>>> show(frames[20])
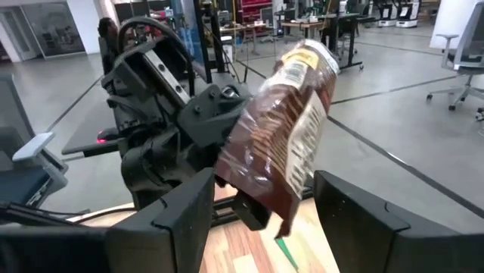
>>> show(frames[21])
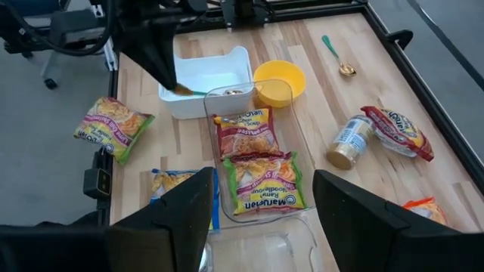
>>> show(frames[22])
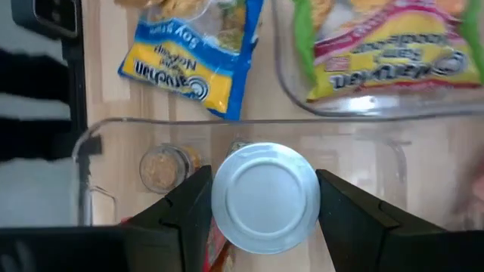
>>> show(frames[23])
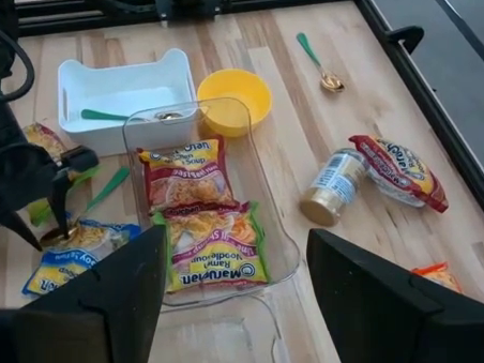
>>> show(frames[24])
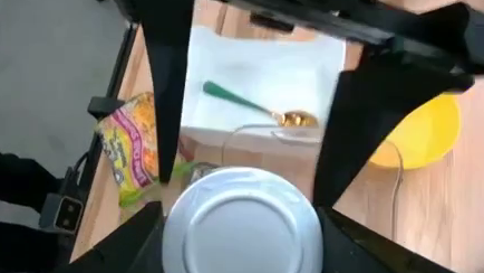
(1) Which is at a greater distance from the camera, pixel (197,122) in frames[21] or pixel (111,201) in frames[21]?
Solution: Pixel (197,122) in frames[21]
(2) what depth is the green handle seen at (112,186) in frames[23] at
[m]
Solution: 0.51 m
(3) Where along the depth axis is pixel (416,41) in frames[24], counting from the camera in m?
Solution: 0.16 m
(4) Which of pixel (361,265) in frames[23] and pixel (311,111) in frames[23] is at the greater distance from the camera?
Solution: Pixel (311,111) in frames[23]
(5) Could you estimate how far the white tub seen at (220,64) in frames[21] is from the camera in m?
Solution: 0.60 m
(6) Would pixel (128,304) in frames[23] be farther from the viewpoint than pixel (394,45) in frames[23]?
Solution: No
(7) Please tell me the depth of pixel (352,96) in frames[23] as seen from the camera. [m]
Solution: 0.65 m
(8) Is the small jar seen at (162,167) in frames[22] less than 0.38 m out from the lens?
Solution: Yes
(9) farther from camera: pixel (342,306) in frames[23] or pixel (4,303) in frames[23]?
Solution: Pixel (4,303) in frames[23]
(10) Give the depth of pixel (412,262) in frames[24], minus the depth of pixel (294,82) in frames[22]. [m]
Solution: -0.16 m
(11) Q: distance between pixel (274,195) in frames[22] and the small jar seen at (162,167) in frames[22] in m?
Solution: 0.12 m
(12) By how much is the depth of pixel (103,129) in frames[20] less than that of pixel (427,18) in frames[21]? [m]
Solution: 1.02 m
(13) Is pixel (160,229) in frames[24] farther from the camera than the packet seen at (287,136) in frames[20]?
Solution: No
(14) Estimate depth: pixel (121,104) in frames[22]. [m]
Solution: 0.26 m
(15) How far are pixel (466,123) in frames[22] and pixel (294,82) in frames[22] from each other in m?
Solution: 0.15 m
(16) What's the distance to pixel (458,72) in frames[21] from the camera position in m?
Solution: 1.81 m
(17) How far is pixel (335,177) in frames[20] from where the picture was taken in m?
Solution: 0.09 m
